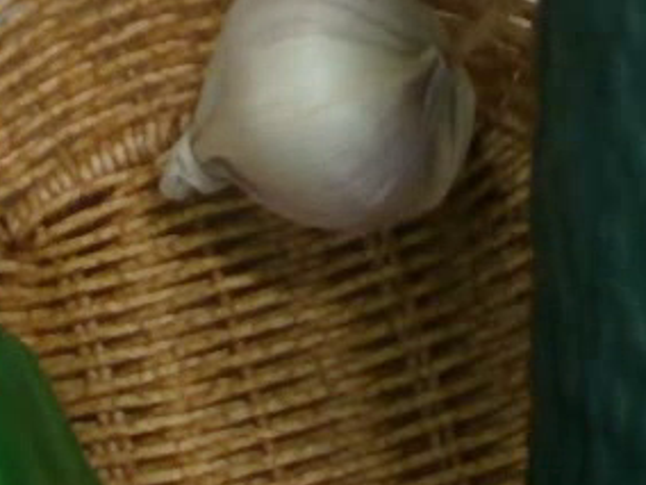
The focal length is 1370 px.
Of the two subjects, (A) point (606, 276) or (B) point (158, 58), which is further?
(B) point (158, 58)

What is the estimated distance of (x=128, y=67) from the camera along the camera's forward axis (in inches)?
10.61

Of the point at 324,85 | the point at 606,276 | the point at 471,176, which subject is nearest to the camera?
the point at 606,276

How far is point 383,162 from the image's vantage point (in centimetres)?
23.0

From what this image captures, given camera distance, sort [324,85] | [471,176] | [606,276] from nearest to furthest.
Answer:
[606,276]
[324,85]
[471,176]

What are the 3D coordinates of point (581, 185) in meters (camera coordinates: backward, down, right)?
(-0.136, -0.006, 0.026)

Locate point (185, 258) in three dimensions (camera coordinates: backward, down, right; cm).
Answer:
(-26.8, 0.3, -2.7)

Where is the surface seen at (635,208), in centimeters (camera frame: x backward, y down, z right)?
(-13.2, -0.3, 3.0)

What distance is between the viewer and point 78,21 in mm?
262

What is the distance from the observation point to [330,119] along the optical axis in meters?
0.226

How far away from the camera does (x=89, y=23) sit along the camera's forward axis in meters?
0.263

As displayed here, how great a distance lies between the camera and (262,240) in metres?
0.265

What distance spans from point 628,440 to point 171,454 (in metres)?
0.138

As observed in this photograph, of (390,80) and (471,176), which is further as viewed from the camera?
(471,176)

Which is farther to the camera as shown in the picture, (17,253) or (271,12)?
(17,253)

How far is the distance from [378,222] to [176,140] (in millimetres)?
51

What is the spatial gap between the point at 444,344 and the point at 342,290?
0.073 feet

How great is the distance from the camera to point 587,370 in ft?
0.454

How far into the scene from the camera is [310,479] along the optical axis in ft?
0.831

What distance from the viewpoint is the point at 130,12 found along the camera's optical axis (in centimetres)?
26.3

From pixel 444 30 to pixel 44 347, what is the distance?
9.8 centimetres

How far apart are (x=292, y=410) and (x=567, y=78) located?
0.436 ft

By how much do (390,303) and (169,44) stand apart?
0.065 m
